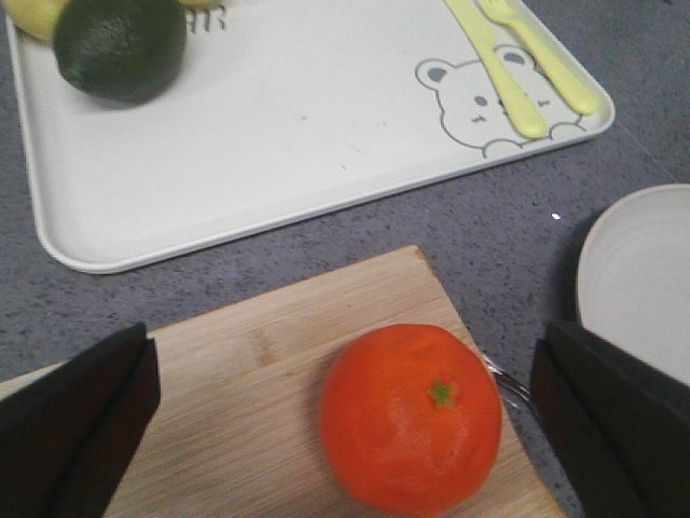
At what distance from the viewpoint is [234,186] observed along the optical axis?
310 millimetres

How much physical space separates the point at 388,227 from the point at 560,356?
8.87 inches

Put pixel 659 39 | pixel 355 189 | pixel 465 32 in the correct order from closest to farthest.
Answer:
pixel 355 189
pixel 465 32
pixel 659 39

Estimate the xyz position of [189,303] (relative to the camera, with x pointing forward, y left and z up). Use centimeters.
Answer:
(27.0, 8.0, -3.5)

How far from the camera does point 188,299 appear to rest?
0.890 feet

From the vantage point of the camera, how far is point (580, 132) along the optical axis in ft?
1.232

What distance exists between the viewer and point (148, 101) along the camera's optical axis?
337mm

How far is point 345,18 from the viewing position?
0.413m

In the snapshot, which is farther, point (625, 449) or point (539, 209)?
point (539, 209)

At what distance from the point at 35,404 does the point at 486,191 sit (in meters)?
0.305

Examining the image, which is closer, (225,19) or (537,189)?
(537,189)

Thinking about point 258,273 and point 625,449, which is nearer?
point 625,449

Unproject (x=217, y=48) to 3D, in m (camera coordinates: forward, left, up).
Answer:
(0.374, 0.090, 0.131)

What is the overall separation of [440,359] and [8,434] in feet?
0.512

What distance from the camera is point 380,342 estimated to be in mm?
206

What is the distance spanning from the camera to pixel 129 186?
0.986 feet

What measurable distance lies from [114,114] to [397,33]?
0.216 meters

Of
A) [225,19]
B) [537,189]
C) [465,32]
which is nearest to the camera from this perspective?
[537,189]

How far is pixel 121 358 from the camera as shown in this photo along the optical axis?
8.8cm

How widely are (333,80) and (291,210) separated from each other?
0.119 m

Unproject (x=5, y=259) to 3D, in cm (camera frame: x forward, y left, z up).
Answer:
(26.9, 17.1, -1.2)

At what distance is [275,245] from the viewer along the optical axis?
0.972ft

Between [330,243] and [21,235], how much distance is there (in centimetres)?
16.2
